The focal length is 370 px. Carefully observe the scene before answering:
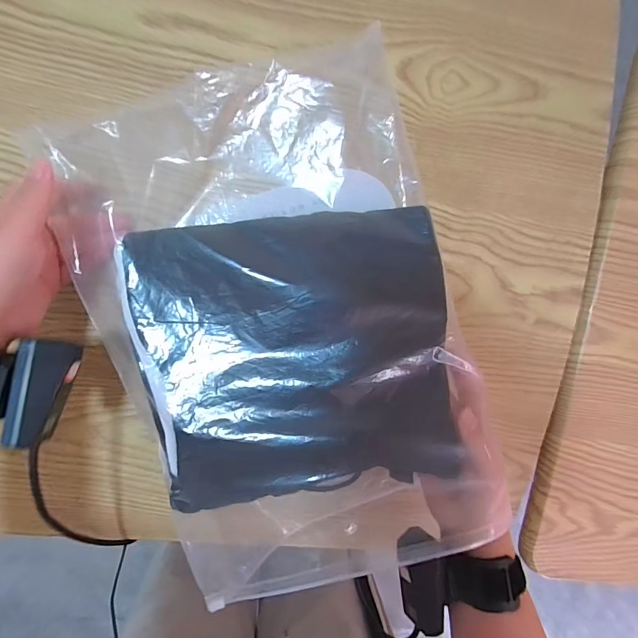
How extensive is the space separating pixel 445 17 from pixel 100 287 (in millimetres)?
377

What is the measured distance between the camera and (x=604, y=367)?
1.244 ft

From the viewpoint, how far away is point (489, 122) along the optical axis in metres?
0.341

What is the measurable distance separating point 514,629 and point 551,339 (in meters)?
0.254

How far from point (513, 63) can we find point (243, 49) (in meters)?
0.243

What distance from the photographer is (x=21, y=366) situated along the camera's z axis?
23.1cm

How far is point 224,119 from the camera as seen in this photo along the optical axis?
0.936 ft

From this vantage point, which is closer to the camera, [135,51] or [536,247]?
[135,51]

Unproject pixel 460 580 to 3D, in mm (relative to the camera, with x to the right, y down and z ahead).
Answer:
(110, 204, 286)

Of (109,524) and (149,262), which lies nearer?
(149,262)

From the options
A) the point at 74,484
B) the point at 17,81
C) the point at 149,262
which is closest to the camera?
the point at 149,262

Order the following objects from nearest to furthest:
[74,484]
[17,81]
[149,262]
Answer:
[149,262] → [17,81] → [74,484]

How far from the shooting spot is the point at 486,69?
0.335 meters

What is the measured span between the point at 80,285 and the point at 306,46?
272mm

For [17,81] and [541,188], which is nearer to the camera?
[17,81]

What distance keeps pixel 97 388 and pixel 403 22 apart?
421mm

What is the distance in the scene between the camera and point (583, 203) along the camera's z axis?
1.181 feet

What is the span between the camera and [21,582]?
1.115 metres

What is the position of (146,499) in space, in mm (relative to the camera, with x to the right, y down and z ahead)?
(-165, 172, 351)

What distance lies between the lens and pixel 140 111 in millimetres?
297

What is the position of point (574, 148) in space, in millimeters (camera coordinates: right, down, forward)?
(244, -162, 349)

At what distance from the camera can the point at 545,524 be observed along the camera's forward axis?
15.54 inches

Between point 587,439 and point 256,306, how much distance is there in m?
0.375
